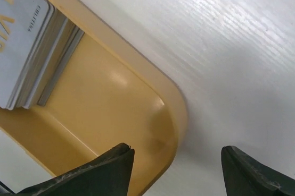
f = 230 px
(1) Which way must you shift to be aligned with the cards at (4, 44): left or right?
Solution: left
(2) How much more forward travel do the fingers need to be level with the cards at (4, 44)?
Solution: 0.05 meters
